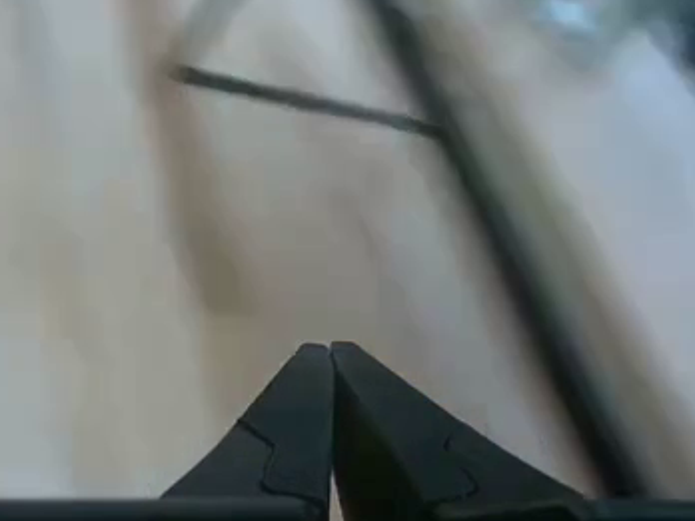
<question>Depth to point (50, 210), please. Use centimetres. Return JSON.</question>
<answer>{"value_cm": 25.0}</answer>
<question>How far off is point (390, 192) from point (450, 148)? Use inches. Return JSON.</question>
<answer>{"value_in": 3.2}</answer>
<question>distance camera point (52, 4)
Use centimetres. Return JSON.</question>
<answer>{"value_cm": 31.0}</answer>
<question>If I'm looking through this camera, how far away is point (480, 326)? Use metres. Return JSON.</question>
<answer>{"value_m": 0.389}</answer>
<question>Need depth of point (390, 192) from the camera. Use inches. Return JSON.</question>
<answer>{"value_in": 16.0}</answer>
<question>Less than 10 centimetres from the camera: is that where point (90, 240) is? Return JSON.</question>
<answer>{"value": false}</answer>
